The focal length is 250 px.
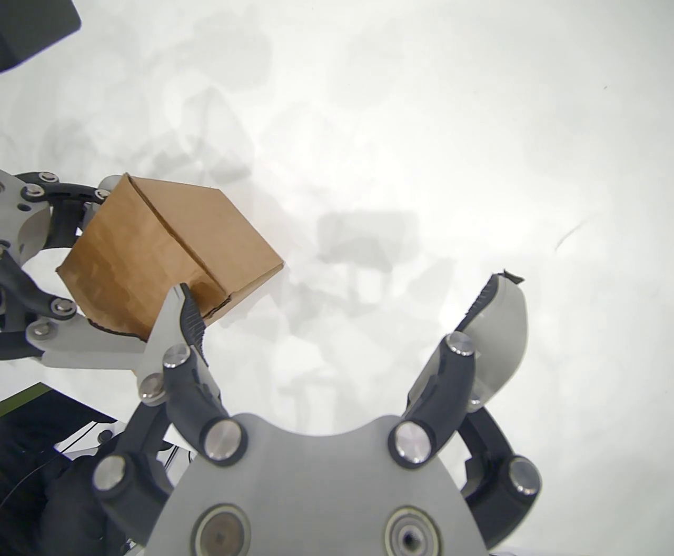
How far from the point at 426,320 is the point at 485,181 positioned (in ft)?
0.353

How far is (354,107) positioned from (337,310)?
0.487 ft

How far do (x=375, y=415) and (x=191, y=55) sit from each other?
32.6 cm

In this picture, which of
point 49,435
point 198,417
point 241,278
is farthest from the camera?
point 49,435

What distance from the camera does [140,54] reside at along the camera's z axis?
0.605ft

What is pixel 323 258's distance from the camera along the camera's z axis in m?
0.195

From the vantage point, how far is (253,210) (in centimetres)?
19.6

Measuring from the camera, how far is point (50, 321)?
0.101 metres

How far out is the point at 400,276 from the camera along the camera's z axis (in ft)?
0.615

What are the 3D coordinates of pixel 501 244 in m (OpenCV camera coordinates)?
(0.126, -0.018, 0.169)

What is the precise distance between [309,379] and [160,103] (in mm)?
257

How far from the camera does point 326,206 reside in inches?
7.30

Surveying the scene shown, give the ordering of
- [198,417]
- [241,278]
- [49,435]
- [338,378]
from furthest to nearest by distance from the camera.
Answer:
[49,435]
[338,378]
[241,278]
[198,417]

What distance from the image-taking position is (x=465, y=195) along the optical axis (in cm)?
16.6

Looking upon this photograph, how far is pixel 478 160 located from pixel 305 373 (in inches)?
8.38

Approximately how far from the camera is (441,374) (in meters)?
0.070

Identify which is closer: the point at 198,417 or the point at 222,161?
the point at 198,417

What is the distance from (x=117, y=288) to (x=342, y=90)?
18.3 centimetres

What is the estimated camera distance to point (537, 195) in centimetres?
15.7

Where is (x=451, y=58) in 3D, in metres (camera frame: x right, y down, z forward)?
(0.084, -0.136, 0.149)

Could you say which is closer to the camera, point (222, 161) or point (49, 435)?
point (222, 161)

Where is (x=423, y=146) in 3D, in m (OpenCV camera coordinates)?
(0.069, -0.083, 0.164)
